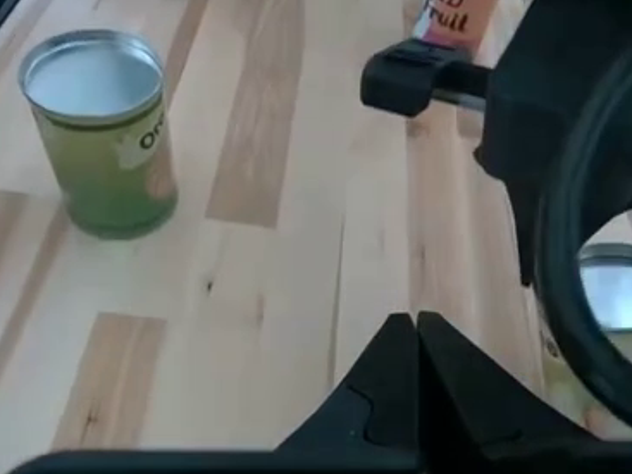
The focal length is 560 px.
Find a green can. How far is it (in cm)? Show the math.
Pixel: (92, 71)
Opposite edges: (74, 31), (149, 229)
Size in pixels = √((149 − 74)² + (229 − 31)²) = 212 px
True size ≈ 11.3 cm
Distance = focal length × true size / size in pixels = 560 × 11.3 / 212 = 29.8 cm
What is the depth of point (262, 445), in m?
0.278
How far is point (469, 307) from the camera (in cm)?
34.9
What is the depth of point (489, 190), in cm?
41.5
